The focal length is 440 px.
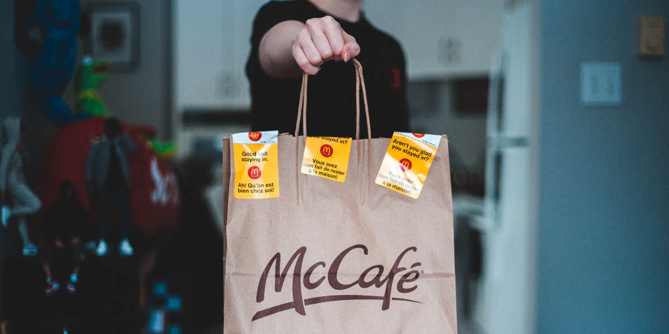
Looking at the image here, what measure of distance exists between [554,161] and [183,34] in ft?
10.1

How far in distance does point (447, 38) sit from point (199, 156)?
2.14 metres

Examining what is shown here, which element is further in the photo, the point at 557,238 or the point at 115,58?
the point at 115,58

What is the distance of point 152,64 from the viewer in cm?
281

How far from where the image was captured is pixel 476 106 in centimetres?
368

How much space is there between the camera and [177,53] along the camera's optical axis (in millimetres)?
3443

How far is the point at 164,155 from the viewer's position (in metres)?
1.76

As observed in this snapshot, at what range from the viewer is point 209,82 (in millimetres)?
3613

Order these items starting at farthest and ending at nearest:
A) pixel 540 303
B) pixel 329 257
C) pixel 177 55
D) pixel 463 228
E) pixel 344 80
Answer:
1. pixel 177 55
2. pixel 463 228
3. pixel 540 303
4. pixel 344 80
5. pixel 329 257

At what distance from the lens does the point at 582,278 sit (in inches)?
48.9

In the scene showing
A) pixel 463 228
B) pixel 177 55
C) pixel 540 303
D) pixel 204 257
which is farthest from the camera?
pixel 177 55

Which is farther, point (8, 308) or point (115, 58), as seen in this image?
point (115, 58)

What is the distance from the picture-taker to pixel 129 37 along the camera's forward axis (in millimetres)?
2662

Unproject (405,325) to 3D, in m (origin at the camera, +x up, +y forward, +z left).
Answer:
(-0.24, 0.66, -0.11)

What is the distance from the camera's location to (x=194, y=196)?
2107 millimetres

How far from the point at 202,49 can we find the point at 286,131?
297 centimetres

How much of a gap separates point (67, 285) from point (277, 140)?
590 mm

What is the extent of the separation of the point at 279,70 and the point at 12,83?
668 millimetres

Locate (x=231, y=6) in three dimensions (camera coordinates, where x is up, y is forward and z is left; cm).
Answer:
(130, 355, 84)

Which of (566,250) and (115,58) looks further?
(115,58)

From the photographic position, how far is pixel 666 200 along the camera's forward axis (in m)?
1.24

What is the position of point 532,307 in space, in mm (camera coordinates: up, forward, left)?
(-408, 1268, -576)

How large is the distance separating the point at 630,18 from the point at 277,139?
3.85 feet
